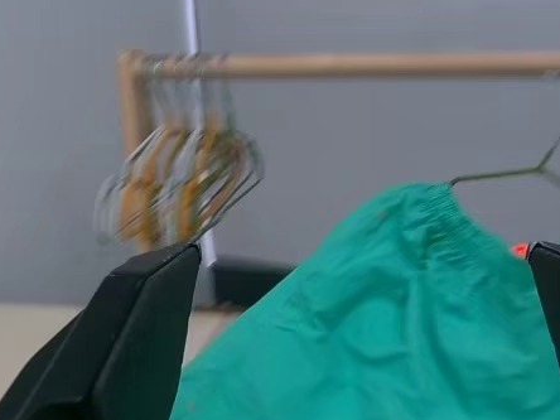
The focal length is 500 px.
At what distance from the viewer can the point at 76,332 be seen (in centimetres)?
6.9

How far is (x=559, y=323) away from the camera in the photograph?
92mm

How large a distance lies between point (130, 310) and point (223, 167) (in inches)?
22.52

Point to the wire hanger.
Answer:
[544, 157]

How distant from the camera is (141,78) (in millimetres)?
605

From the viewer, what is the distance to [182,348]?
0.09 meters

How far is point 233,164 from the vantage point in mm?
678

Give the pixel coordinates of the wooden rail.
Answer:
(416,61)

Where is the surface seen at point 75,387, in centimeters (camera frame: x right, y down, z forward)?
(-2.5, 2.2, 6.1)

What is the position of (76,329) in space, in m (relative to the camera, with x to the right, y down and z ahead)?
(-0.028, 0.017, 0.069)

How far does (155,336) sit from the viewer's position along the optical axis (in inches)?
3.06

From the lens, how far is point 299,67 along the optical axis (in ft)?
1.88

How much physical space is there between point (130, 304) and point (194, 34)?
1381 millimetres

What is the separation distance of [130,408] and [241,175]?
0.64 m

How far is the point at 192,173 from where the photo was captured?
1.864 feet
